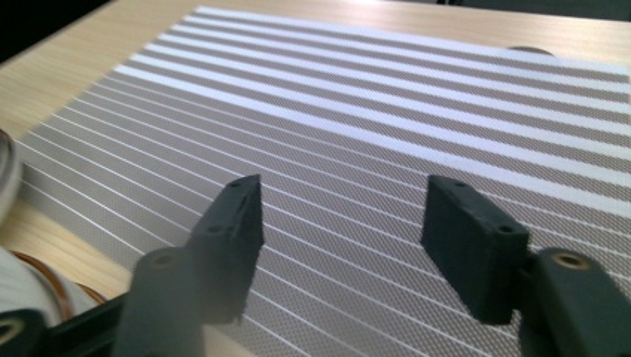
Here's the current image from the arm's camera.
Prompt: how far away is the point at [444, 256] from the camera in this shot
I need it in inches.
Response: 3.5

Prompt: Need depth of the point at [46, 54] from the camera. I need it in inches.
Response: 15.7

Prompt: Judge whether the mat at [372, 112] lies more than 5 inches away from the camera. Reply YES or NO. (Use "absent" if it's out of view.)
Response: YES

